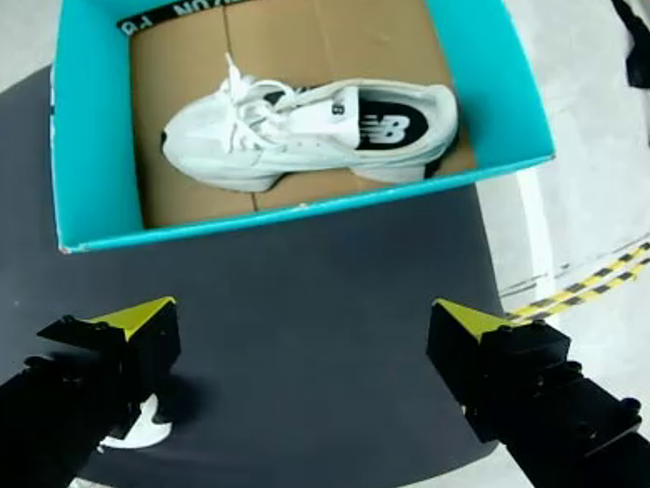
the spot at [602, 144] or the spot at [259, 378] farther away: The spot at [602, 144].
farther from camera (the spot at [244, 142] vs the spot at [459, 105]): The spot at [459, 105].
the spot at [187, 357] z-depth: 0.397 metres.
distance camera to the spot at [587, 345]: 1.189 metres.
